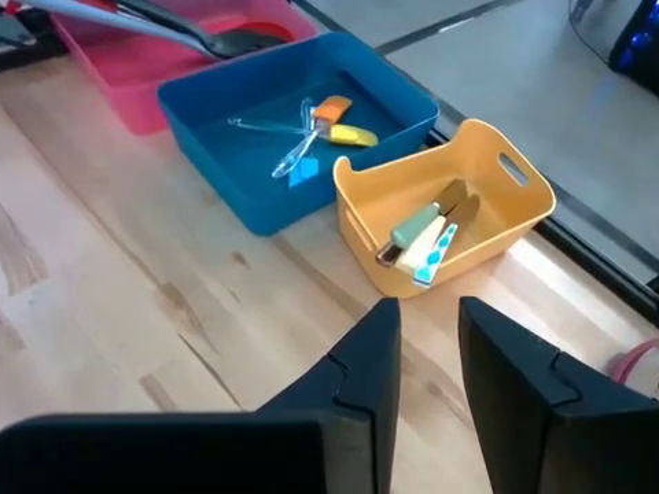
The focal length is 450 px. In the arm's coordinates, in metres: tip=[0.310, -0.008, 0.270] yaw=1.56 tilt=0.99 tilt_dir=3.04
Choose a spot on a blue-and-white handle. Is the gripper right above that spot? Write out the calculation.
Blue-and-white handle: at (422, 276)
Spot straight below the gripper: (357, 483)
Error right in the picture: about 0.036 m
Error up in the picture: about 0.128 m
Picture right, in the arm's axes = (cos(yaw), sin(yaw)) = (cos(1.56), sin(1.56)) = (0.011, 1.000)
Picture up, in the arm's axes = (-sin(yaw), cos(yaw)) = (-1.000, 0.011)
Move = error right * picture right + error up * picture up = 0.036 * (0.011, 1.000) + 0.128 * (-1.000, 0.011) = (-0.128, 0.037) m
Goal = tip + move = (0.310, -0.008) + (-0.128, 0.037) = (0.182, 0.029) m
Length of the move = sqrt((-0.128)^2 + 0.037^2) = 0.133 m
Lined up (within 0.02 m)? 0.133 >= 0.02, so no
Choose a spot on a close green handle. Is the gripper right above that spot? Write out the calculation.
Close green handle: at (404, 233)
Spot straight below the gripper: (357, 483)
Error right in the picture: about 0.022 m
Error up in the picture: about 0.166 m
Picture right, in the arm's axes = (cos(yaw), sin(yaw)) = (cos(1.56), sin(1.56)) = (0.011, 1.000)
Picture up, in the arm's axes = (-sin(yaw), cos(yaw)) = (-1.000, 0.011)
Move = error right * picture right + error up * picture up = 0.022 * (0.011, 1.000) + 0.166 * (-1.000, 0.011) = (-0.166, 0.024) m
Goal = tip + move = (0.310, -0.008) + (-0.166, 0.024) = (0.144, 0.016) m
Length of the move = sqrt((-0.166)^2 + 0.024^2) = 0.168 m
Lined up (within 0.02 m)? 0.168 >= 0.02, so no
